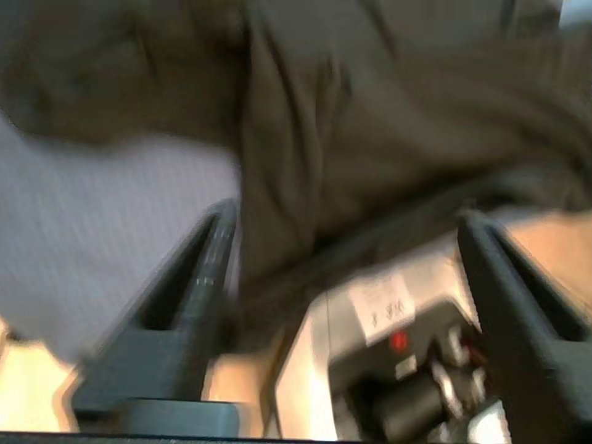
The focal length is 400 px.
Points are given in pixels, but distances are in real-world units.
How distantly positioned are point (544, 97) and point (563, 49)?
4.9 centimetres

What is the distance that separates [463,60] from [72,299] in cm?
35.2

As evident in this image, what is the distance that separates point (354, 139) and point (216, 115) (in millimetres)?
103

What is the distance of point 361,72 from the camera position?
303mm

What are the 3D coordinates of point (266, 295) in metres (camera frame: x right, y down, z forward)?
(-0.022, 0.055, 0.303)

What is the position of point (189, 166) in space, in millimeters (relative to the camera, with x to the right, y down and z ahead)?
(-72, -38, 278)

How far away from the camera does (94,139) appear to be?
0.27m

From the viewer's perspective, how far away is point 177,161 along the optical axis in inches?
10.89

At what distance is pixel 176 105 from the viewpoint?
27.7cm

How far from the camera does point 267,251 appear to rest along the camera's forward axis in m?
0.30

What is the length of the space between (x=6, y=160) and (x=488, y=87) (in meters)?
0.36

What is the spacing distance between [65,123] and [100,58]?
48 mm

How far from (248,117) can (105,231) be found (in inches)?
4.89

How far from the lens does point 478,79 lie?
32.7 cm

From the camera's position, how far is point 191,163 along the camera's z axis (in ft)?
0.91

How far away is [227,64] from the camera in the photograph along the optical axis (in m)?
0.28

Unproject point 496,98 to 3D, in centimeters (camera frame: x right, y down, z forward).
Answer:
(16.9, -10.4, 33.1)

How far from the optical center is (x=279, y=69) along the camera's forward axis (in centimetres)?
27.2
